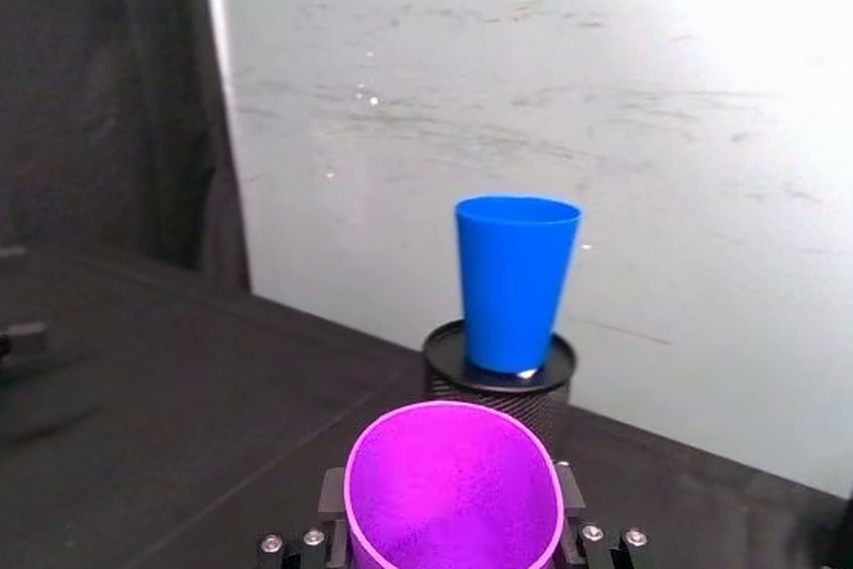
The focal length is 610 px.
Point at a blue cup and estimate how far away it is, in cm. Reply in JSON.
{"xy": [515, 239], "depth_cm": 28.2}
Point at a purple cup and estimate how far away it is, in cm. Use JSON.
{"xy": [454, 494], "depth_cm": 17.1}
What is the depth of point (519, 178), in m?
0.735
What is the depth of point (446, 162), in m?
0.791
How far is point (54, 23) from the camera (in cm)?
75.7
